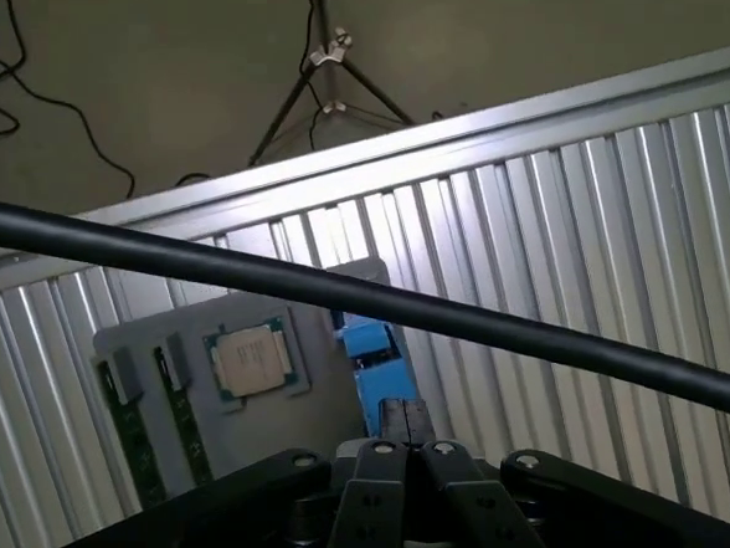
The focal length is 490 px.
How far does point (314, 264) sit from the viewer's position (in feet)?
1.108

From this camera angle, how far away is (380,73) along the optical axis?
117.2cm

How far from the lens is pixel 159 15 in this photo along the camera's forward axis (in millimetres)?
1147

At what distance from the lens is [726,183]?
348 millimetres

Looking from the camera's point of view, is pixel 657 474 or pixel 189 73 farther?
pixel 189 73

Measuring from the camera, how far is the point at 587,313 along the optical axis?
347 millimetres

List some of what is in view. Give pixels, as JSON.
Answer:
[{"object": "black cable", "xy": [466, 319]}]

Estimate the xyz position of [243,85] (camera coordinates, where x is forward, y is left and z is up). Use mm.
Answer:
(1152, 283, 441)

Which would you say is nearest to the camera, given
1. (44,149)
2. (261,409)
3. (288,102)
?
(261,409)

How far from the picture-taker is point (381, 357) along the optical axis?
183 mm

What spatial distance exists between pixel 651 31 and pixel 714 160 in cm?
107.8

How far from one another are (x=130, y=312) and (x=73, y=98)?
104.6cm

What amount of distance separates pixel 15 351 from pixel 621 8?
1.401 metres

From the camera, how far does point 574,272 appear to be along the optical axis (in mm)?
344

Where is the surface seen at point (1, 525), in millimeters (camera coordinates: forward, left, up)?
(341, 260, -179)

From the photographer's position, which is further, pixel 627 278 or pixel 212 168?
pixel 212 168

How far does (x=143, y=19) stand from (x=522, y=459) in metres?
1.336

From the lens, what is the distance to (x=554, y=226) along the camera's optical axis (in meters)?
0.343
